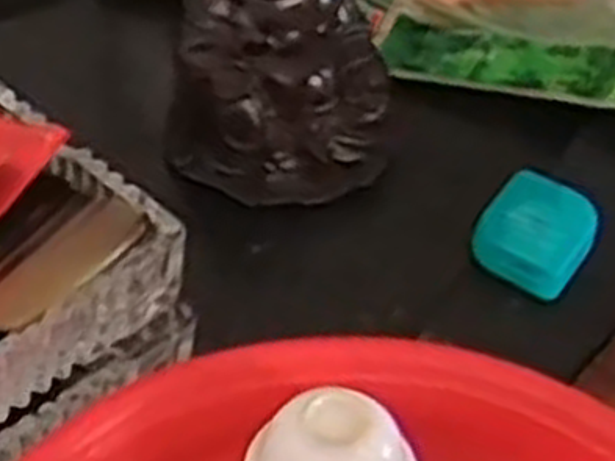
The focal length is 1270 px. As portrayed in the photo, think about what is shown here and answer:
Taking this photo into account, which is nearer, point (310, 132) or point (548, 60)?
point (310, 132)

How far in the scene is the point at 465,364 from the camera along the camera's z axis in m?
0.415

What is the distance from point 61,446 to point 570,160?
0.261 meters

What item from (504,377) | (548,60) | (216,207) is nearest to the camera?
(504,377)

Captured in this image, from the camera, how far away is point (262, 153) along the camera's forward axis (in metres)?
0.504

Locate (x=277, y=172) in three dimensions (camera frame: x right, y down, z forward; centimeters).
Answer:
(-1.2, -2.3, 50.9)

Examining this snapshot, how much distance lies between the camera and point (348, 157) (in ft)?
1.694

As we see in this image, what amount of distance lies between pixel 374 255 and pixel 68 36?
0.638ft

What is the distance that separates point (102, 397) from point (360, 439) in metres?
0.092

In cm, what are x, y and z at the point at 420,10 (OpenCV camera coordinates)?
(5.1, -10.0, 58.1)

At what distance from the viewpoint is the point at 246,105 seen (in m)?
0.490

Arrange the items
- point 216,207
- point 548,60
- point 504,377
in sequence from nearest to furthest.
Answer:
point 504,377, point 216,207, point 548,60

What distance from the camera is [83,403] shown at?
1.336ft

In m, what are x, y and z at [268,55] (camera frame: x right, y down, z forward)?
(-0.015, -0.069, 0.503)

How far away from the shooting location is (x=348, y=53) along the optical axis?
514 millimetres

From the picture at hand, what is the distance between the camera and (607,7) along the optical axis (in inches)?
22.44

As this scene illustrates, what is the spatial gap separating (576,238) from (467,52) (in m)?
0.127

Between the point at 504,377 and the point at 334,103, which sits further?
the point at 334,103

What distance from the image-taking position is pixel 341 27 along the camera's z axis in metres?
0.523

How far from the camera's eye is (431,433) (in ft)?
1.343

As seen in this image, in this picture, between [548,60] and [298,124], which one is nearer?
[298,124]

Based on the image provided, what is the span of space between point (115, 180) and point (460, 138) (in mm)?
201

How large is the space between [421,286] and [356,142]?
0.232ft
